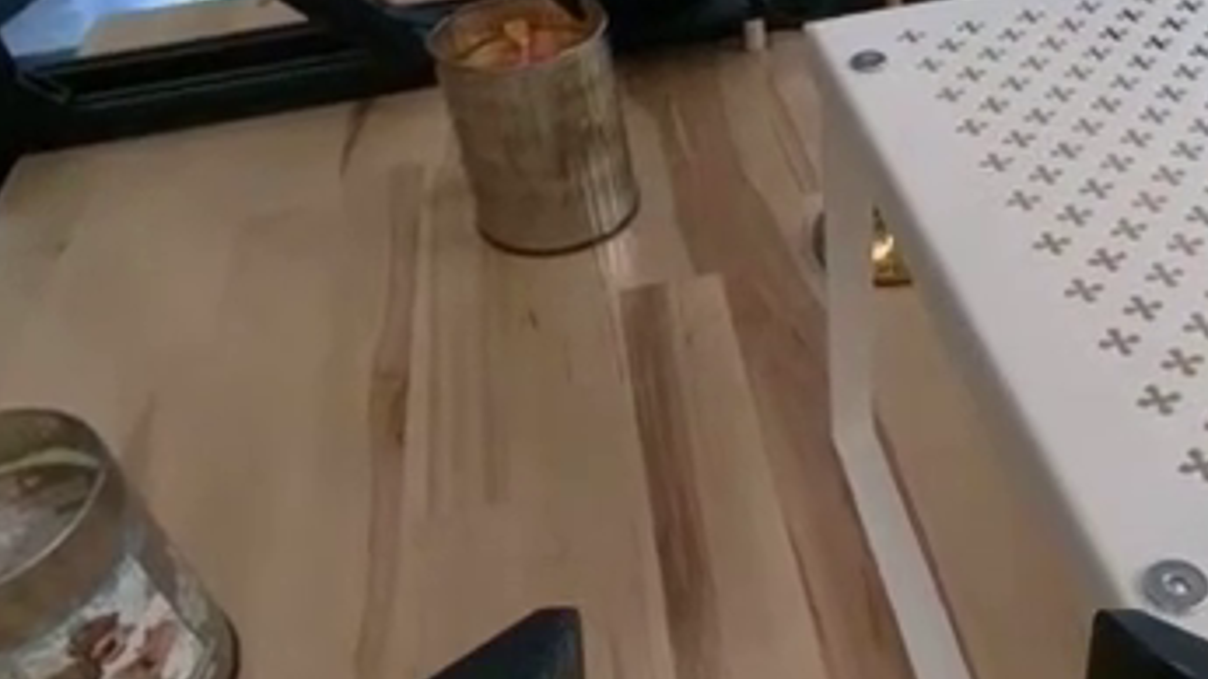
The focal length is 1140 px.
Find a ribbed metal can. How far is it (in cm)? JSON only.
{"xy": [523, 54], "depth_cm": 48.0}
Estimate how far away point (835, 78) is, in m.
0.284
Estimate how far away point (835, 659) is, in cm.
34.6
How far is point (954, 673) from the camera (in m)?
0.337
